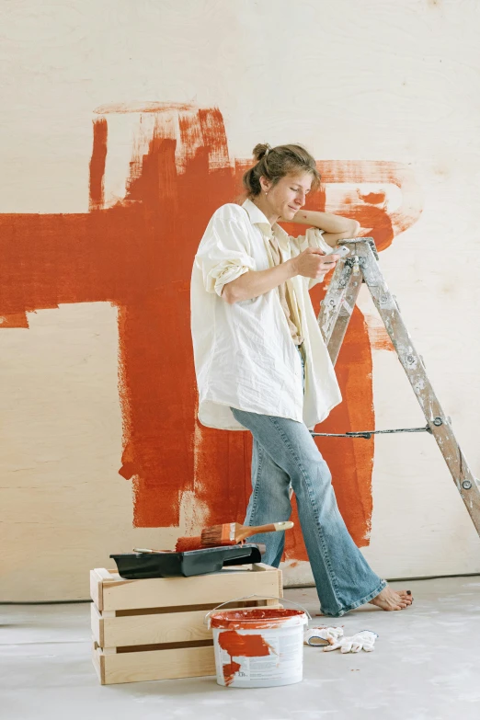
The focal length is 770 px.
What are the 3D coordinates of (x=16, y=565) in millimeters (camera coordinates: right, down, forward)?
(-794, 727, 2742)

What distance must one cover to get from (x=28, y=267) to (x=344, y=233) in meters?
1.15

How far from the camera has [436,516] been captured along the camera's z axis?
2.99 meters

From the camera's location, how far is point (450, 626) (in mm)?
2158

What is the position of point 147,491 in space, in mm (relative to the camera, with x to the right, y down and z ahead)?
(-337, 480, 2822)

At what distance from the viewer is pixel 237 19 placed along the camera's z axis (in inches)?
117

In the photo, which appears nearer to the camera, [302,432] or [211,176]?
[302,432]

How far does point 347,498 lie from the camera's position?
9.66 ft

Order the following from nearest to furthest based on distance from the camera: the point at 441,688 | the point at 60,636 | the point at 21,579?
the point at 441,688 < the point at 60,636 < the point at 21,579

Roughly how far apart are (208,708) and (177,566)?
31cm

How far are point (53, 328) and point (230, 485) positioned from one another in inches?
34.1

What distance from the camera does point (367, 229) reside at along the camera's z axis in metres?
3.02

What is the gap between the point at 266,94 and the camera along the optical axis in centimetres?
297

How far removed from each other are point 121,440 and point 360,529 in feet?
3.17

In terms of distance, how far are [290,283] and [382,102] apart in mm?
1101

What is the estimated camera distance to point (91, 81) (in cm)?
288

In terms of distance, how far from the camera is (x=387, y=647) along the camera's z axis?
1921 millimetres

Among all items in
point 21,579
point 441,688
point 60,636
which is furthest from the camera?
point 21,579

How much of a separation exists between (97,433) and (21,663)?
1.04 metres

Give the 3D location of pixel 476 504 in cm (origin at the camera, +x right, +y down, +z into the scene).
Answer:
(77, 47, 252)

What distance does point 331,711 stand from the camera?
149 centimetres
